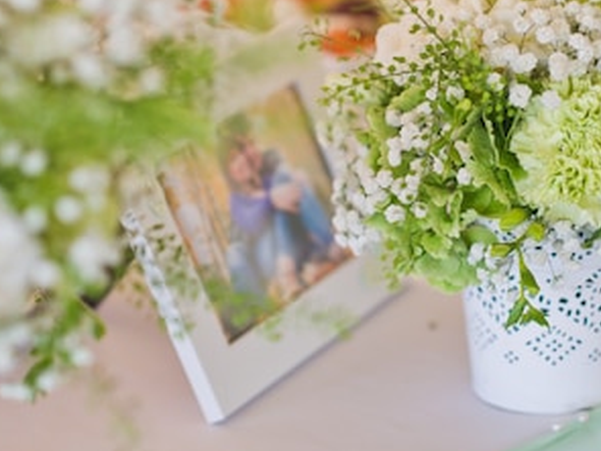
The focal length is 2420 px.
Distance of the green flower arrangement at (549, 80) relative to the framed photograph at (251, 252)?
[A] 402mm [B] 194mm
[B]
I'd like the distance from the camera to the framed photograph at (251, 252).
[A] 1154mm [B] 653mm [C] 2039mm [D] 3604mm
[A]
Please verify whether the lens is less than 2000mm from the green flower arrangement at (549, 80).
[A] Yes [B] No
[A]
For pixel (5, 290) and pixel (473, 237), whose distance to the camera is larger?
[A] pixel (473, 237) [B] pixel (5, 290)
[A]
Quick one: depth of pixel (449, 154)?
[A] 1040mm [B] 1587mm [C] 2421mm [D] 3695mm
[A]
